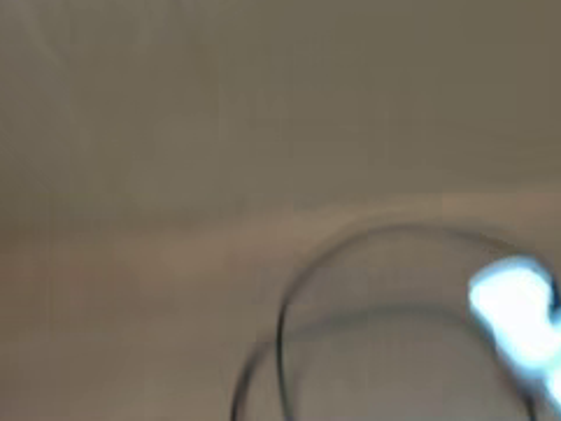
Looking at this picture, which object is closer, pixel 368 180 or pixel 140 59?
pixel 140 59

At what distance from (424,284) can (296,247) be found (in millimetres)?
137

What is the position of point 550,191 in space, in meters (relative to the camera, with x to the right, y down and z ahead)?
(0.268, -0.018, 0.724)

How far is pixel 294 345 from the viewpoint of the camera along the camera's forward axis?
66.6 centimetres

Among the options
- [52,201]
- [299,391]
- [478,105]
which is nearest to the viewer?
[299,391]

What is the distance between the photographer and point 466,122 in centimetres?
70.9

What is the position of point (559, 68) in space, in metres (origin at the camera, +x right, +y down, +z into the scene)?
(0.256, -0.129, 0.660)

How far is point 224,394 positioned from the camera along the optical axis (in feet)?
2.125

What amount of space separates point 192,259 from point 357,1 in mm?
307

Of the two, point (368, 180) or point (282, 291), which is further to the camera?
point (368, 180)

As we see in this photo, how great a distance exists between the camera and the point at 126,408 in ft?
2.174

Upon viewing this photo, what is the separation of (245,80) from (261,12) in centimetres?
7.2

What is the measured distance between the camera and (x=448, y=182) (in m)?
0.761

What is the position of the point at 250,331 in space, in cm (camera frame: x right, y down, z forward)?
(-2.4, 10.7, 68.8)

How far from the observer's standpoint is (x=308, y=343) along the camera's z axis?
26.15 inches

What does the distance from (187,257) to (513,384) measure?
0.348 meters

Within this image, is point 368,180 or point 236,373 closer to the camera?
point 236,373

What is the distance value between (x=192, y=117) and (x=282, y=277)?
177mm

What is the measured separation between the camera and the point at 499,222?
71.2 cm

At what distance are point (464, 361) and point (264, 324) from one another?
0.183 m

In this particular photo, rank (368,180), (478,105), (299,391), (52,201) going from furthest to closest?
(52,201) > (368,180) > (478,105) > (299,391)

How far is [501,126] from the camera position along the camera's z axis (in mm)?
710

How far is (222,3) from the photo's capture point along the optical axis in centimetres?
65.2
